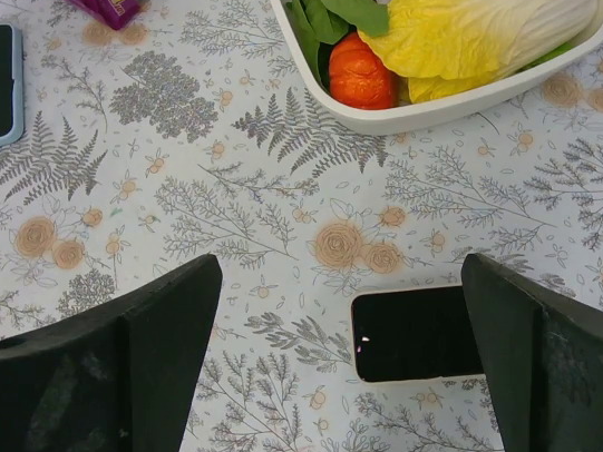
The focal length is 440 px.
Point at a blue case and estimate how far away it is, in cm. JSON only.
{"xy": [18, 66], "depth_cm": 46.6}
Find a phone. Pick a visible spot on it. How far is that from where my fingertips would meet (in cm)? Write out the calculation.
Where the fingertips would meet: pixel (338, 267), depth: about 14.9 cm
Phone: pixel (411, 333), depth: about 35.2 cm
Ahead = object depth - fingertip depth = 35.2 - 14.9 = 20.3 cm
Right of the fingertips: about 5.7 cm
Down from the fingertips: about 8.0 cm
Total distance = sqrt(ahead^2 + right^2 + down^2) = sqrt(20.3^2 + 5.7^2 + 8.0^2) = 22.6 cm
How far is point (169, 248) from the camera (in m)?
0.400
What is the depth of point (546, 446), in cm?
9.0
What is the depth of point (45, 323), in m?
0.386
